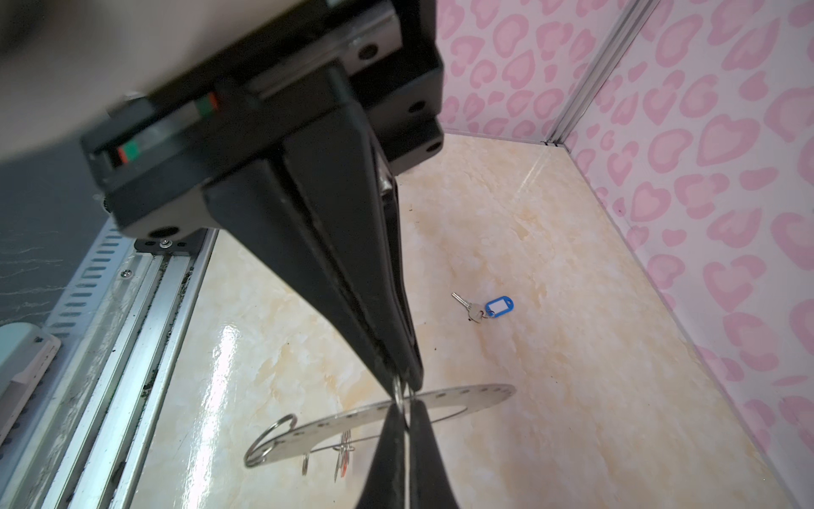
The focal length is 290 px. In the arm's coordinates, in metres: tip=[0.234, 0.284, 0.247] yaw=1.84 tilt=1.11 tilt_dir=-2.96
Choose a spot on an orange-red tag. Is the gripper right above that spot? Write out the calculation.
Orange-red tag: pixel (344, 471)
Where the gripper would land: (359, 460)
Error right in the picture ≈ -0.014 m
Error up in the picture ≈ -0.009 m
Picture right, in the arm's axes = (cos(yaw), sin(yaw)) = (cos(1.84), sin(1.84)) = (-0.266, 0.964)
Picture up, in the arm's axes = (-sin(yaw), cos(yaw)) = (-0.964, -0.266)
Move = error right × picture right + error up × picture up = -0.014 × (-0.266, 0.964) + (-0.009) × (-0.964, -0.266) = (0.012, -0.011) m
Goal = tip + move = (0.234, 0.284) + (0.012, -0.011) = (0.246, 0.273) m
Length of the move = √(0.012² + (-0.011)²) = 0.016 m
Lined up (within 0.02 m)? 0.016 < 0.02, so yes
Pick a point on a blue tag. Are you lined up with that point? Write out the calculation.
Blue tag: pixel (499, 306)
Where the gripper would land: (359, 460)
Error right in the picture ≈ 0.187 m
Error up in the picture ≈ 0.173 m
Picture right, in the arm's axes = (cos(yaw), sin(yaw)) = (cos(1.84), sin(1.84)) = (-0.266, 0.964)
Picture up, in the arm's axes = (-sin(yaw), cos(yaw)) = (-0.964, -0.266)
Move = error right × picture right + error up × picture up = 0.187 × (-0.266, 0.964) + 0.173 × (-0.964, -0.266) = (-0.217, 0.134) m
Goal = tip + move = (0.234, 0.284) + (-0.217, 0.134) = (0.017, 0.418) m
Length of the move = √((-0.217)² + 0.134²) = 0.255 m
Lined up (within 0.02 m)? 0.255 ≥ 0.02, so no
